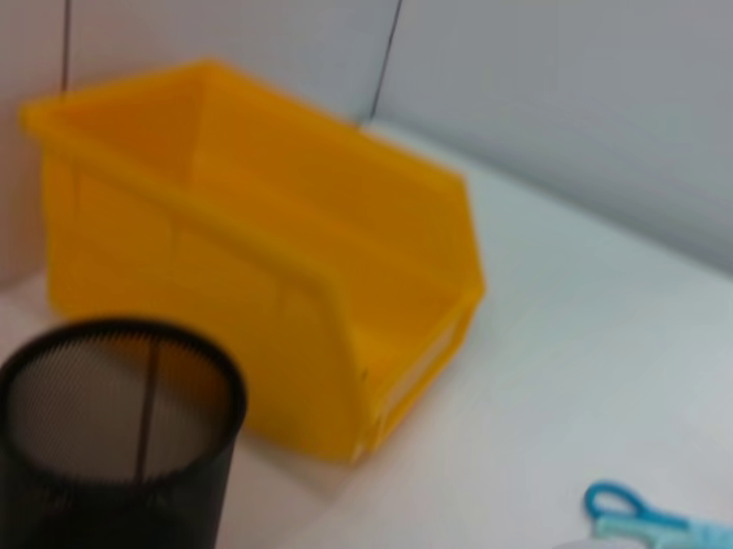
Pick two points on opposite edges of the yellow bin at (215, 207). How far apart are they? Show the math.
Actual size ≈ 23.2 cm
Edges: (44, 158), (455, 349)
Size in the image = √((455 - 44)² + (349 - 158)²) = 453 px
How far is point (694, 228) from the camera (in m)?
0.737
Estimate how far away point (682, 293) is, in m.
0.593
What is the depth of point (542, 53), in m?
0.726
